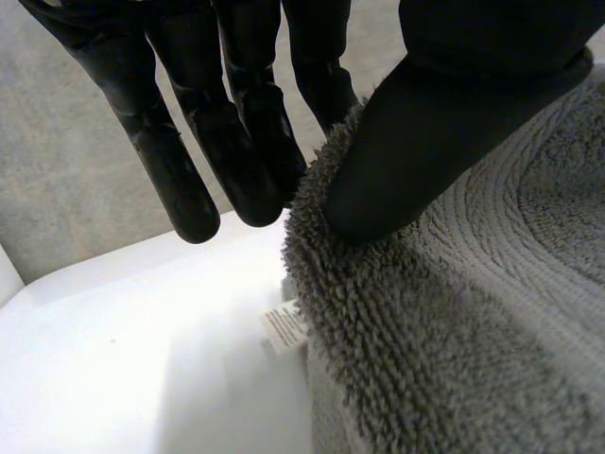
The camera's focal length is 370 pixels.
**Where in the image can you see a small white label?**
(285, 329)

